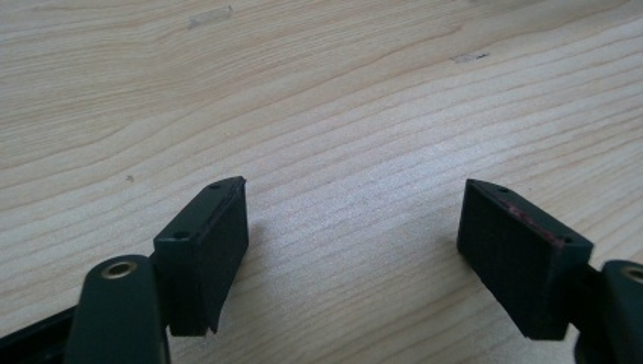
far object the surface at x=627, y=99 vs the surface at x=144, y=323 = The surface at x=627, y=99
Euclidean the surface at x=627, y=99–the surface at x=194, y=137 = 176 mm
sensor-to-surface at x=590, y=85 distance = 139 mm
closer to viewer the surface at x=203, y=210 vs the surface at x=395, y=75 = The surface at x=203, y=210
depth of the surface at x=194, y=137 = 126 mm
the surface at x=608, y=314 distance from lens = 54 mm
